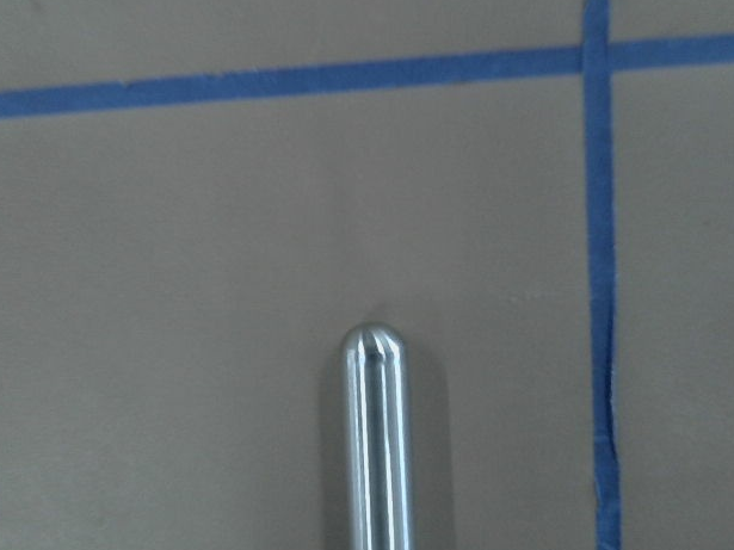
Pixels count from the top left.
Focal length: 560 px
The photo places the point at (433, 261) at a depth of 20.3 cm.
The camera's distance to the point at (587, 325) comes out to 20.3 cm.
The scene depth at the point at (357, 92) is 19.8 cm.
